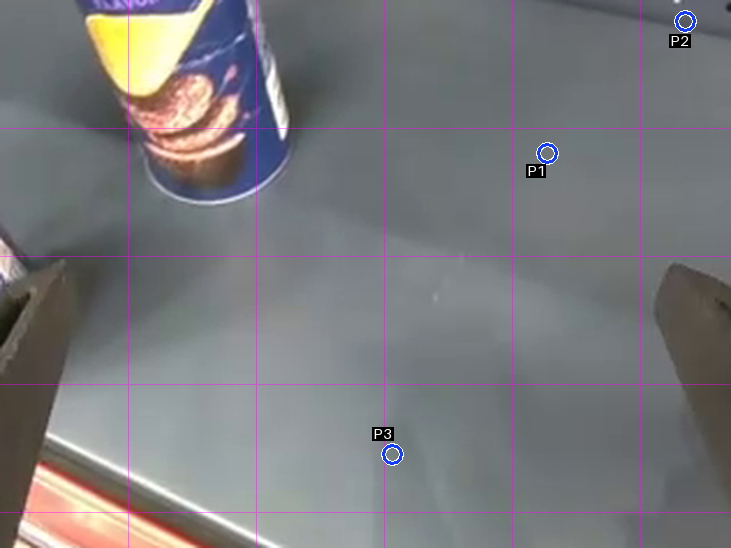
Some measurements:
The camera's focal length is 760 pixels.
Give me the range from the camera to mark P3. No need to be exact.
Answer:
25 cm
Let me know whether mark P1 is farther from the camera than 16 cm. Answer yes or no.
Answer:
Yes
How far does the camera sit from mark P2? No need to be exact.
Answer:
36 cm
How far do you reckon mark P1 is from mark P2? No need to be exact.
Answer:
10 cm
